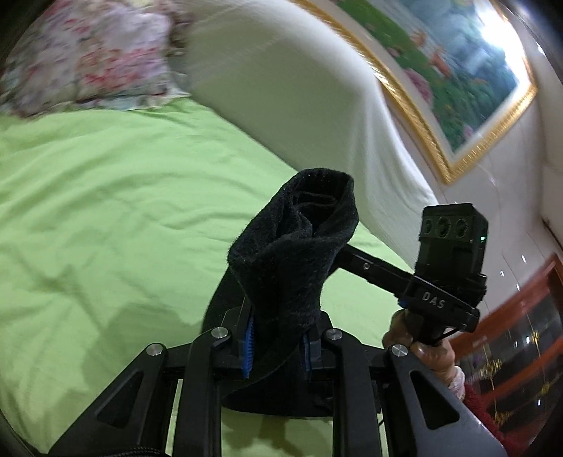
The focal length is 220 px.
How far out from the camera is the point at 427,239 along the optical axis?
20.2 centimetres

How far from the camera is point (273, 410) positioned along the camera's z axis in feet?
0.68

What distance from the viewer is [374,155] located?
0.57 metres

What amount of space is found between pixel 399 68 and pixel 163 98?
804 mm

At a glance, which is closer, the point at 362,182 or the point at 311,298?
the point at 311,298

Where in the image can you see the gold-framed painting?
(457, 81)

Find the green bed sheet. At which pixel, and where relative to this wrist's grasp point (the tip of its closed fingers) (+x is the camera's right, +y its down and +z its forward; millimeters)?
(106, 211), offset (-217, -63, 78)

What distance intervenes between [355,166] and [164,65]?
57.3 centimetres

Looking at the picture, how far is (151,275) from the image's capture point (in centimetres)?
22.1

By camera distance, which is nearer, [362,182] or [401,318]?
[401,318]

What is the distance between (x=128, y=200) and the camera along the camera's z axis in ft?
0.79

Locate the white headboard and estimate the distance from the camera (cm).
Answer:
(292,84), 43.2 cm

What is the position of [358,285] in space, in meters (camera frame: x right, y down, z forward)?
(0.219, 0.143, 0.548)

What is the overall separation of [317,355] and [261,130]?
1.811 feet

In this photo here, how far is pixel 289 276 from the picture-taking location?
0.08 metres

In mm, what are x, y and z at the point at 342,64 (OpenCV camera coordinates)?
(163, -427, 400)

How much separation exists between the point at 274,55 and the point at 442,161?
0.82 m

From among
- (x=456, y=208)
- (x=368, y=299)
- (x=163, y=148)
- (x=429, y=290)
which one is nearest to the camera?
(x=429, y=290)

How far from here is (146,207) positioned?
0.855 feet

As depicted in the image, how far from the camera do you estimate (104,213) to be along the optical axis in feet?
0.67
